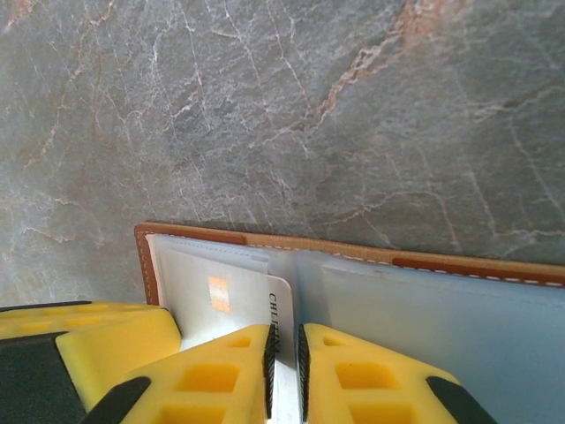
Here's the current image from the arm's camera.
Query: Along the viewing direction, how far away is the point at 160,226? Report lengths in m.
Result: 0.126 metres
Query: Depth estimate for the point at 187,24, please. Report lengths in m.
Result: 0.094 metres
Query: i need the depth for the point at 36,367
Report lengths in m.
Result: 0.086 metres
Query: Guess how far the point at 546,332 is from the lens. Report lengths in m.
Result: 0.062 metres
